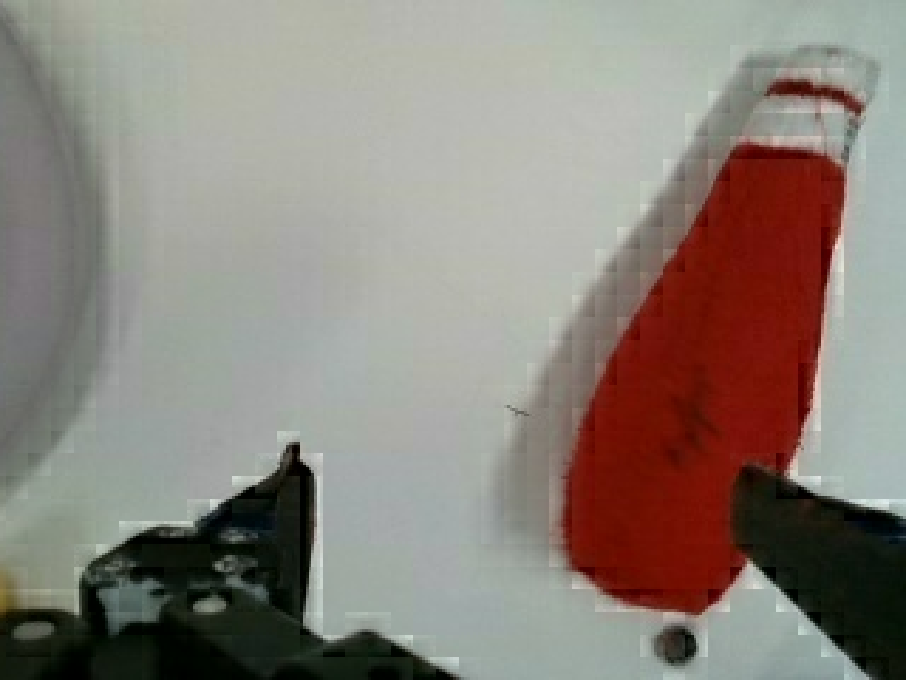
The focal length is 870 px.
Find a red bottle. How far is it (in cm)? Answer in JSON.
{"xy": [712, 383], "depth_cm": 26.2}
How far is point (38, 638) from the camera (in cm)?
9.4
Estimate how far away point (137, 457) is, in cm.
28.5
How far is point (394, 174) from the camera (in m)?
0.28
